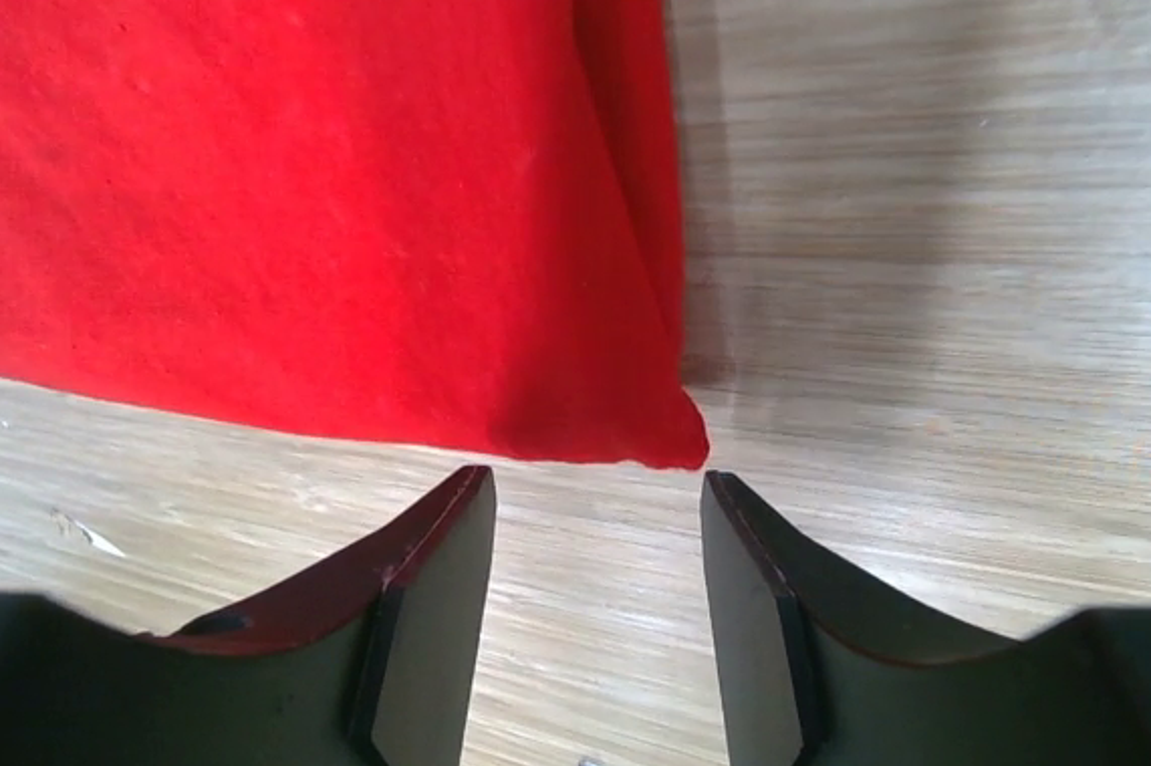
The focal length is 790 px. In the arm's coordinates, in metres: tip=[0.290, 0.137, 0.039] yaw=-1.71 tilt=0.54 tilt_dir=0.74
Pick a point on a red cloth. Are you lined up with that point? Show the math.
Red cloth: at (315, 168)
Going straight down, the gripper lands at: (604, 468)
Gap right in the image ≈ -0.062 m
Gap up in the image ≈ 0.051 m
Image right, in the arm's axes = (cos(yaw), sin(yaw)) = (cos(-1.71), sin(-1.71)) = (-0.139, -0.990)
Image up, in the arm's axes = (-sin(yaw), cos(yaw)) = (0.990, -0.139)
Move = gap right × image right + gap up × image up = -0.062 × (-0.139, -0.990) + 0.051 × (0.990, -0.139) = (0.059, 0.054) m
Target = tip + move = (0.290, 0.137) + (0.059, 0.054) = (0.349, 0.191) m
Length of the move = √(0.059² + 0.054²) = 0.080 m
Lined up (within 0.02 m)? 0.080 ≥ 0.02, so no
